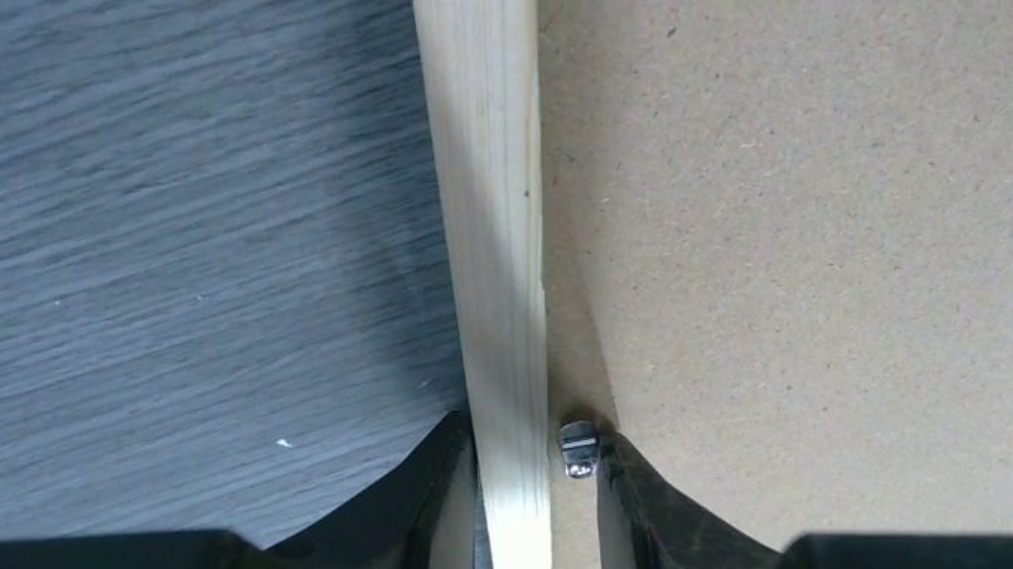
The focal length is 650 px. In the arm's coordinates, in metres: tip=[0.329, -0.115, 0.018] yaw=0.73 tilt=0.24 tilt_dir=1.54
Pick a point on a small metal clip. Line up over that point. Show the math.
Small metal clip: pixel (581, 437)
Spot straight below the gripper: (542, 440)
Offset right in the image: about 0.009 m
Offset up in the image: about -0.004 m
Image right, in the arm's axes = (cos(yaw), sin(yaw)) = (cos(0.73), sin(0.73)) = (0.745, 0.667)
Image up, in the arm's axes = (-sin(yaw), cos(yaw)) = (-0.667, 0.745)
Move = offset right * image right + offset up * image up = 0.009 * (0.745, 0.667) + (-0.004) * (-0.667, 0.745) = (0.009, 0.003) m
Goal = tip + move = (0.329, -0.115) + (0.009, 0.003) = (0.338, -0.112) m
Length of the move = sqrt(0.009^2 + 0.003^2) = 0.009 m
Lined up already (within 0.02 m)? 0.009 < 0.02, so yes
